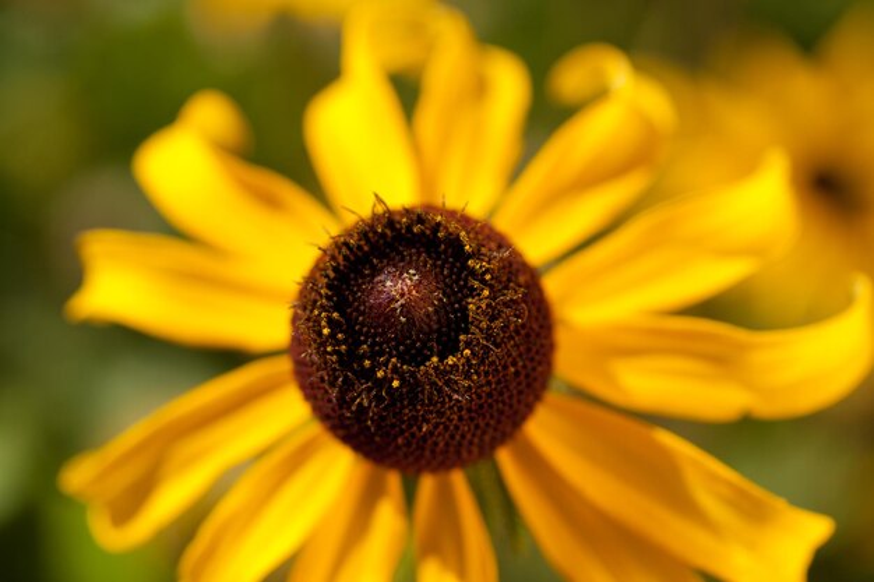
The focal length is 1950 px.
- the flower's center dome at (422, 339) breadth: 16 millimetres
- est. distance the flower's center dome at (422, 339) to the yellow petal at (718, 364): 22 millimetres
